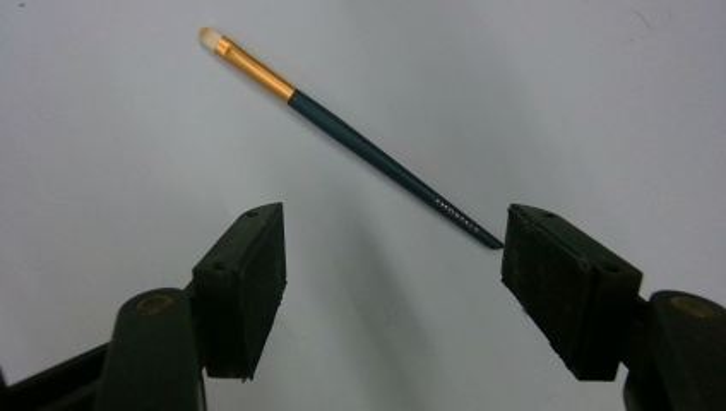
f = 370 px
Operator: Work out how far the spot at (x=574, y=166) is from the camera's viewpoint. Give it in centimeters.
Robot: 16.2 cm.
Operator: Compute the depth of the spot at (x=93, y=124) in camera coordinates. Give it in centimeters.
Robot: 14.1 cm.
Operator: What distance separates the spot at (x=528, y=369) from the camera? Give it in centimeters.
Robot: 16.0 cm.
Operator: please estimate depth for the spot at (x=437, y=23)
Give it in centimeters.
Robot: 15.6 cm.
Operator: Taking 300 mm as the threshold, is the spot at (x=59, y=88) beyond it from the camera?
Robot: No.
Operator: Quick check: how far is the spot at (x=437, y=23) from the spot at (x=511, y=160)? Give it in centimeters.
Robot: 6.6 cm.
